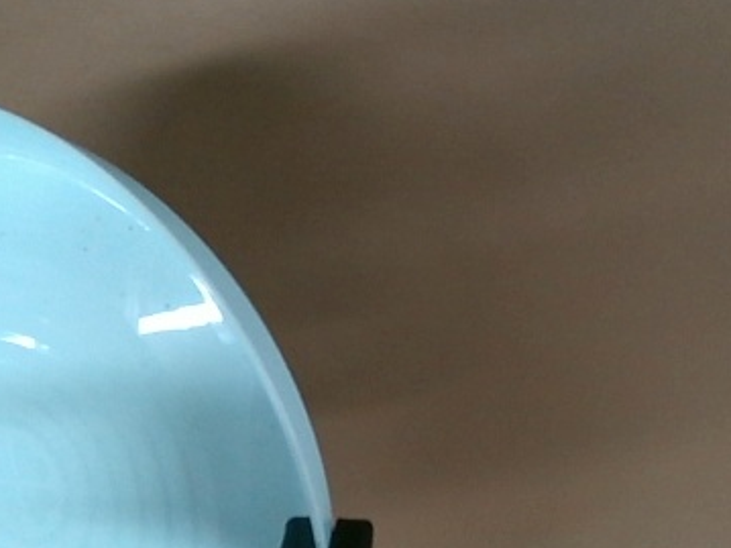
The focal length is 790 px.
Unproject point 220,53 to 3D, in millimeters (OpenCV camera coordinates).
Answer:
(-68, -103, 372)

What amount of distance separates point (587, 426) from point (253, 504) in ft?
1.064

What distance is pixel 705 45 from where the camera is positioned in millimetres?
372

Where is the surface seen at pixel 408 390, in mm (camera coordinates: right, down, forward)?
(24, 65, 443)

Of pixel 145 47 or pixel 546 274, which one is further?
pixel 546 274

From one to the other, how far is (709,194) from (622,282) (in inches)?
2.48

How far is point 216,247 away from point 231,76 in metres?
0.088

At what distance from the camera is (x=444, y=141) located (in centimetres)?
38.9

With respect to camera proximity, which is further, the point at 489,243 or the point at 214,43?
the point at 489,243

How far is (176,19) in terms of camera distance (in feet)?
1.198

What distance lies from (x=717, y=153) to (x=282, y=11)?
226 millimetres

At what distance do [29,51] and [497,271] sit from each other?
253mm

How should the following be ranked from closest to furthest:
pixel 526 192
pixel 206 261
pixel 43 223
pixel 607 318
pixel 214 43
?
1. pixel 206 261
2. pixel 43 223
3. pixel 214 43
4. pixel 526 192
5. pixel 607 318

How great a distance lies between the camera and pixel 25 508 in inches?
7.68

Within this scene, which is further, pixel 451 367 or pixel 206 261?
pixel 451 367

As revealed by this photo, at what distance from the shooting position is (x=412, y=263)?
1.357 ft

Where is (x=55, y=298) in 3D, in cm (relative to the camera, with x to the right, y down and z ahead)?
(-6.9, 0.5, 17.7)

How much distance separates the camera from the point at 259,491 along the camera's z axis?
0.560 feet

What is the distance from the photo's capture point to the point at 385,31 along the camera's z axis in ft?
1.208

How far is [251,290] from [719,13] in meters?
0.268

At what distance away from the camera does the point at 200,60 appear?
372mm

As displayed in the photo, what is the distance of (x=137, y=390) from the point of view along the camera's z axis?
17.8 cm

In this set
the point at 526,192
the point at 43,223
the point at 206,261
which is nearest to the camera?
the point at 206,261
